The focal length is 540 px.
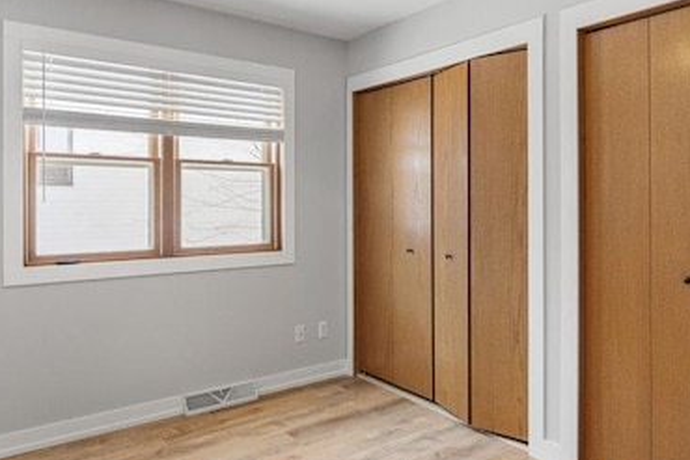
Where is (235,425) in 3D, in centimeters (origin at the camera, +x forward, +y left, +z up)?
(326, 63, -113)

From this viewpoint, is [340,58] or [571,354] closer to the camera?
[571,354]

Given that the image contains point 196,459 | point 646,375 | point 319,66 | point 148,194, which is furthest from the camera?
point 319,66

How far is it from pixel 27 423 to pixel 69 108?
1692mm

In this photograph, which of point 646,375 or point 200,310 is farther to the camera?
point 200,310

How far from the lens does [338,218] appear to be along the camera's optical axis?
13.5ft

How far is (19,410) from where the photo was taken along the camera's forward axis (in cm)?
296

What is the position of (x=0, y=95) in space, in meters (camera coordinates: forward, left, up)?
(2.82, 1.76, 0.70)

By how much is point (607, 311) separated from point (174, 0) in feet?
9.83

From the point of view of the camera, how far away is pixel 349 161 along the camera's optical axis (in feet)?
13.4

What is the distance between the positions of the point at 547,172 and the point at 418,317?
1.38 m

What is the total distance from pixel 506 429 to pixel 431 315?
810mm

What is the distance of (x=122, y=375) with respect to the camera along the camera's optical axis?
10.7ft

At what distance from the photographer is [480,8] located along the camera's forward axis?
118 inches

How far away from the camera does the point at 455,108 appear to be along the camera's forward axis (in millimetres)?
3172

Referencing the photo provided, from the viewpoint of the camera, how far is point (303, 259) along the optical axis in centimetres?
395

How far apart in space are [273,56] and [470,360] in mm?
2386

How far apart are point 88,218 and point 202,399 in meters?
1.30

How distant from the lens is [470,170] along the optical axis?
311cm

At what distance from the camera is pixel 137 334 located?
329 centimetres

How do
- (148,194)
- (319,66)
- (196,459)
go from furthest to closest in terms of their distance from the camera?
(319,66), (148,194), (196,459)

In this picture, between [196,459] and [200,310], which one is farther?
[200,310]

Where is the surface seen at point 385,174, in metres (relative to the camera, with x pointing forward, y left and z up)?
(3.81, -0.29, 0.40)
